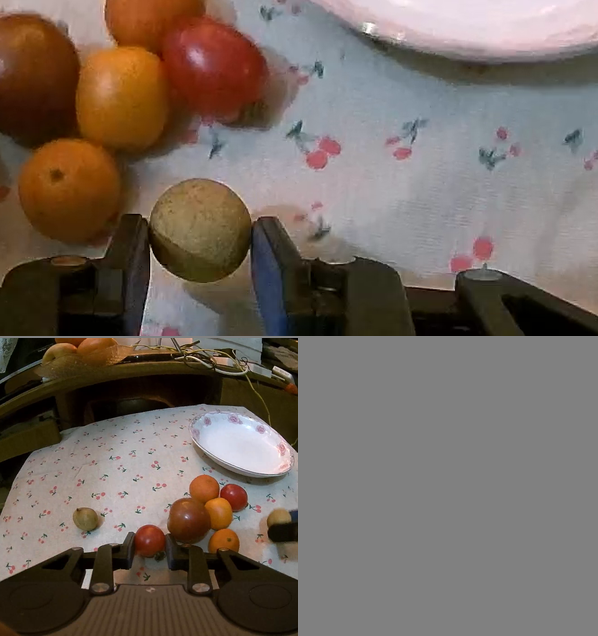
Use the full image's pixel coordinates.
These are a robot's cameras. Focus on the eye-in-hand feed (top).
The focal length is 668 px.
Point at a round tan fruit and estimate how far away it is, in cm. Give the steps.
Location: (201, 239)
Edges: (201, 179), (201, 283)
Size in the image = 283 - 179 = 104 px
True size: about 2.2 cm
Depth = focal length * true size / size in the image = 668 * 2.2 / 104 = 14.1 cm
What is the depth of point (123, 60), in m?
0.20
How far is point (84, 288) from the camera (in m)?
0.10
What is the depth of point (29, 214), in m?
0.19
